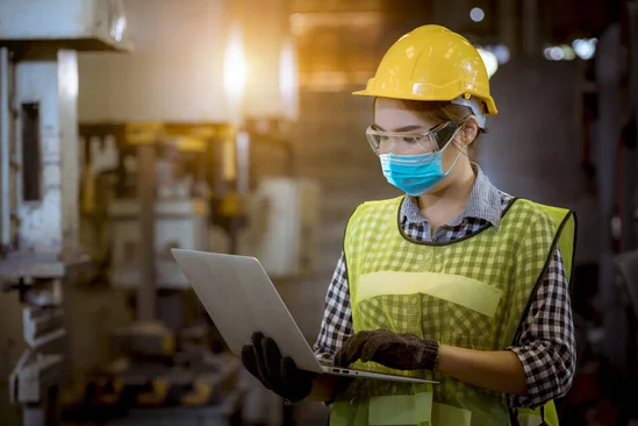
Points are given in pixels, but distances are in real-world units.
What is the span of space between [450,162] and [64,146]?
206 cm

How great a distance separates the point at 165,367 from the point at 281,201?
9.38 ft

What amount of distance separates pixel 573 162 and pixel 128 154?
13.0 ft

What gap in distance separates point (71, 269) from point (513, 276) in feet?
7.08

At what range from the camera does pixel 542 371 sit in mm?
2129

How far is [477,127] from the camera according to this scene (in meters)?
2.42

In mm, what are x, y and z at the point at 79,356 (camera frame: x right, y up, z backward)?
(-1994, -1196, -6727)

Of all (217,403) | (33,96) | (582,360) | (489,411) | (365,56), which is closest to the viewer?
(489,411)

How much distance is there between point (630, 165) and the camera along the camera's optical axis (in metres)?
6.28

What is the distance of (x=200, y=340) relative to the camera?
6926 mm

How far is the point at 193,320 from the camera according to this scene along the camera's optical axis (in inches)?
300

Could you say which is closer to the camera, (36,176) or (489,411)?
(489,411)

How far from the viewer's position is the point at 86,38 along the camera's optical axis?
3.55 metres

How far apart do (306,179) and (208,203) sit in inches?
156

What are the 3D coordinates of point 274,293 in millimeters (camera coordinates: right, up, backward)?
(-115, -211, -2103)

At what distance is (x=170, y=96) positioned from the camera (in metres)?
5.99

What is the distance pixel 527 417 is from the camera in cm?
236

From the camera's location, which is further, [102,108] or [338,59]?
[338,59]

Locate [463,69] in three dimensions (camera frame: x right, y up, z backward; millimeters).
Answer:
(423, 422, -2366)

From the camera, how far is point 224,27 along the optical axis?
604cm

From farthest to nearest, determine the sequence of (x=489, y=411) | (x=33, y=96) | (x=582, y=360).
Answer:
(x=582, y=360) → (x=33, y=96) → (x=489, y=411)

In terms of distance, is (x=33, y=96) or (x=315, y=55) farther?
(x=315, y=55)

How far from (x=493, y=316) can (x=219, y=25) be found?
4.27 m
